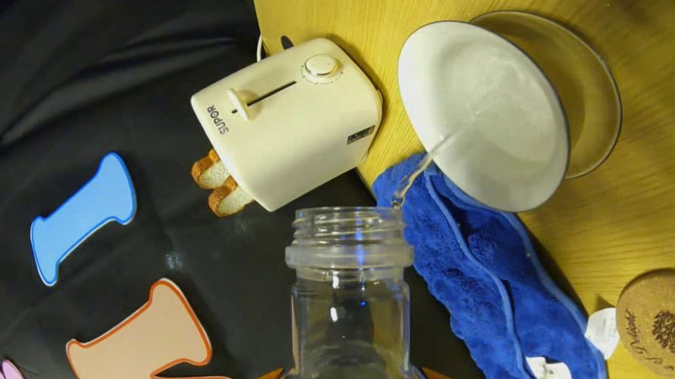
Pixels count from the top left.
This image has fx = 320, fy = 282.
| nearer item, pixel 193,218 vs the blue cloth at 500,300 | blue cloth at 500,300 |
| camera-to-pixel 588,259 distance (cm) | 14.3 |
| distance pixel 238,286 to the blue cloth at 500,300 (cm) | 31.1 |
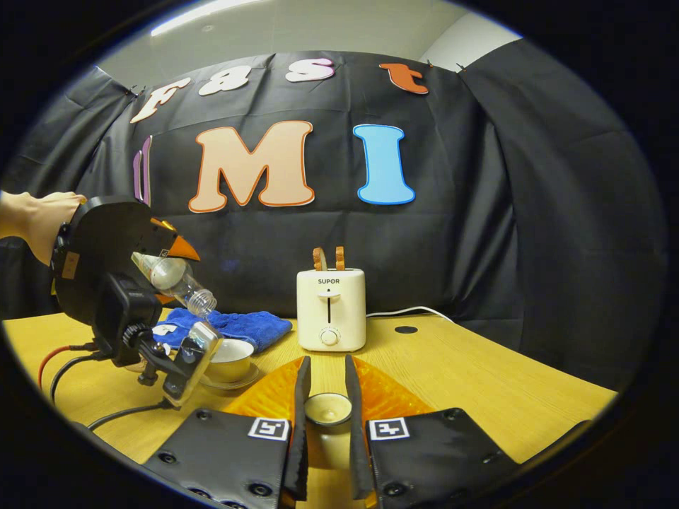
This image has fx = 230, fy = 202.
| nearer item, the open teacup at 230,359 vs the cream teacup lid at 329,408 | cream teacup lid |
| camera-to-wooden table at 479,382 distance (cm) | 22.0 |
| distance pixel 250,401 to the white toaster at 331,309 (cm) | 30.4 |
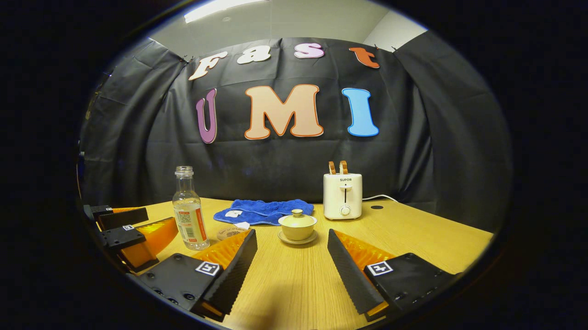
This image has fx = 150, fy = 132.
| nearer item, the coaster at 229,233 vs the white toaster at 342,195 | coaster |
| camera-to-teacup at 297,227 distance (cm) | 28.9 |
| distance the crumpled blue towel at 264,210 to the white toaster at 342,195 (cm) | 27.6 |
